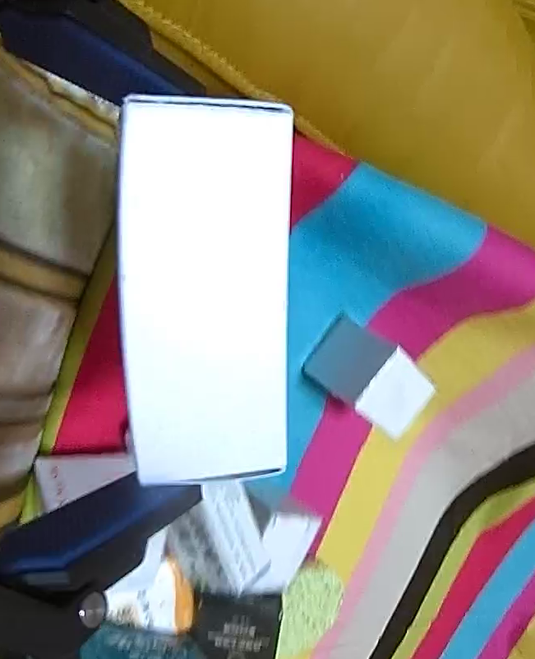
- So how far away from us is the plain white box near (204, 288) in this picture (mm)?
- 99 millimeters.
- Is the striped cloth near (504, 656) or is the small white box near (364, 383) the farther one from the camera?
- The striped cloth.
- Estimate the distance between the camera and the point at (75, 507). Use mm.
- 94 millimeters.
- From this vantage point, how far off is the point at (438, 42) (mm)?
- 202 millimeters.
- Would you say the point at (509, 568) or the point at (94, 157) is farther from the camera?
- The point at (509, 568).
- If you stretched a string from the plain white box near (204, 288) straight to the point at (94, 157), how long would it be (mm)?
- 104 millimeters.
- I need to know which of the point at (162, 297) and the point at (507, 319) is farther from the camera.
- The point at (507, 319).
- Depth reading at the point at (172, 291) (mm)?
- 97 millimeters.
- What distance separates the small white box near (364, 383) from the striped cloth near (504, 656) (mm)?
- 500 millimeters.
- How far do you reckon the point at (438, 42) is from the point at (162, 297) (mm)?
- 195 millimeters.
